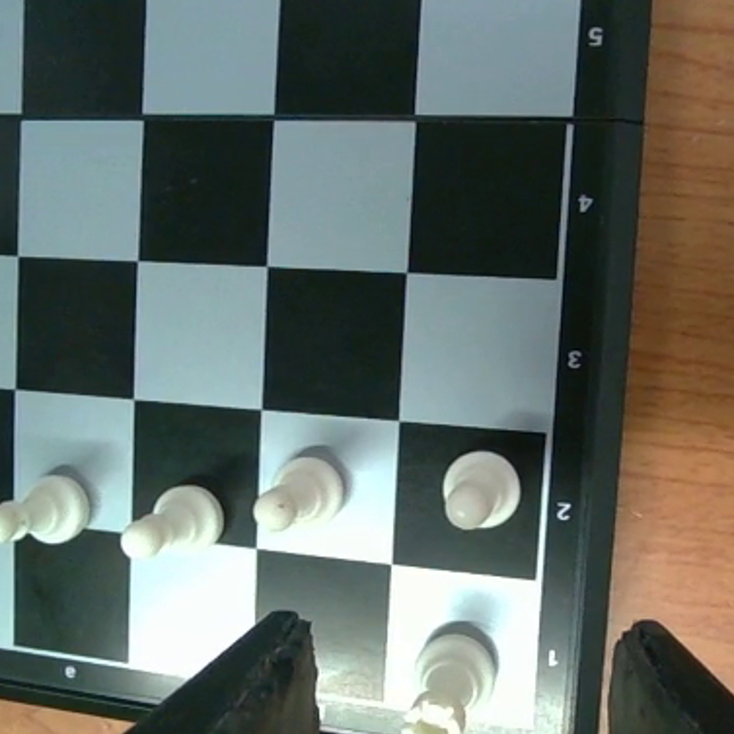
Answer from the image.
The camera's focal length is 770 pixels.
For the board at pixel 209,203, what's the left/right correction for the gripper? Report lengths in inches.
left 2.3 inches
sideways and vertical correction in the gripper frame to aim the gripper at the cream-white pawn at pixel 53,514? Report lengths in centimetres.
left 9.5 centimetres, down 3.2 centimetres
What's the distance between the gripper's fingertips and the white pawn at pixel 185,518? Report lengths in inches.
approx. 3.7 inches
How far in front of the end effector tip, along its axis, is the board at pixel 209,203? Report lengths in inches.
approx. 3.9 inches
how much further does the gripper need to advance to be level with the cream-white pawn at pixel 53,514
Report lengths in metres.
approx. 0.068 metres
